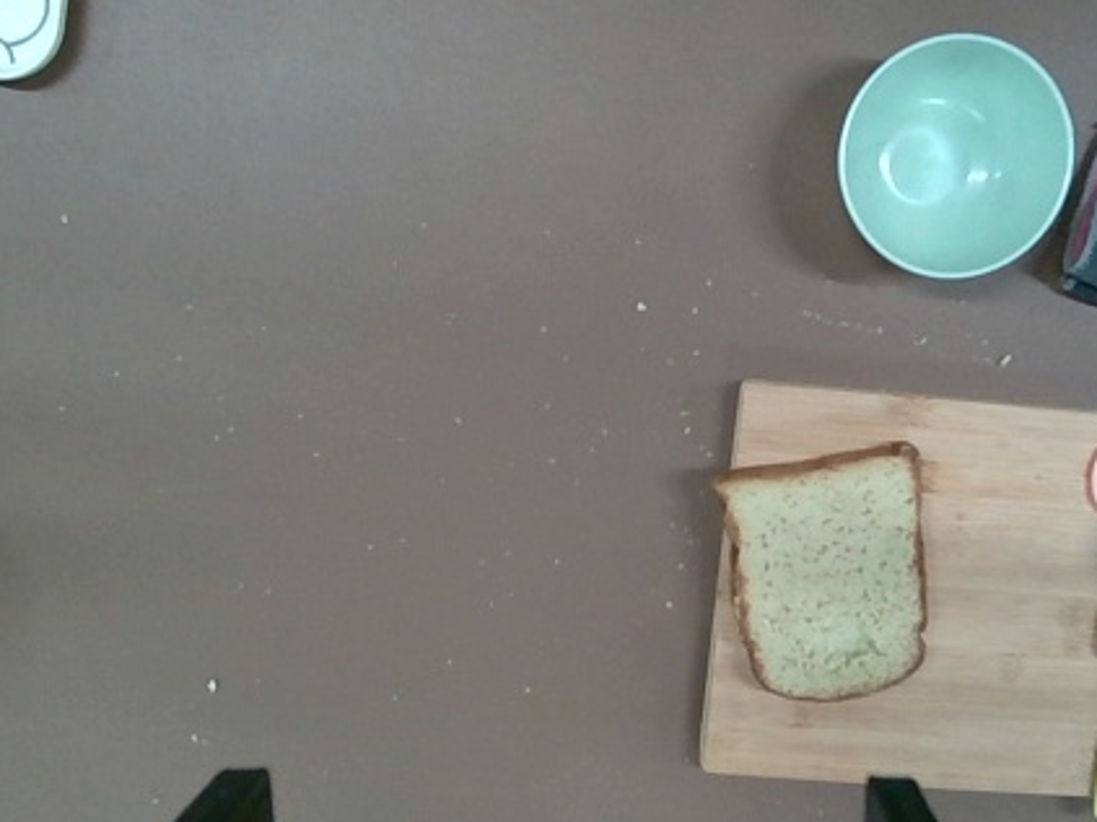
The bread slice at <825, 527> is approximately 108 millimetres in width.
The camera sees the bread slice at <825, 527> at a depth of 557 millimetres.
